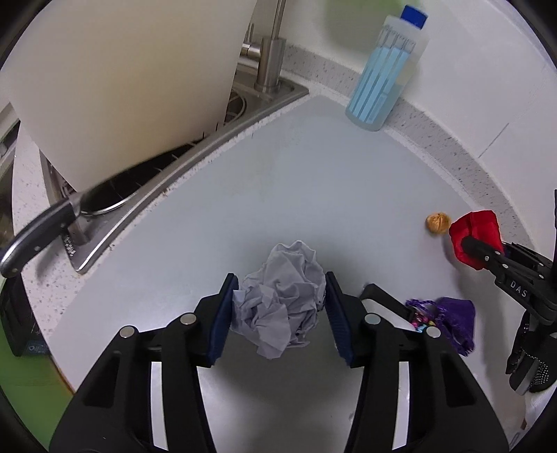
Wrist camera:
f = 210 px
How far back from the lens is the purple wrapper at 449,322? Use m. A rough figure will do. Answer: 0.13
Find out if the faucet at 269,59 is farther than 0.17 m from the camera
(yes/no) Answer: Yes.
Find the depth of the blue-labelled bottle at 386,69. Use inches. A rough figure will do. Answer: 8
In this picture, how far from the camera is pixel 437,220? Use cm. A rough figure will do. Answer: 20
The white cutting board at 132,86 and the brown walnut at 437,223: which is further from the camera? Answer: brown walnut
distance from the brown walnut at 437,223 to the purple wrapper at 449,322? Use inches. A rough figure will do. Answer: 5
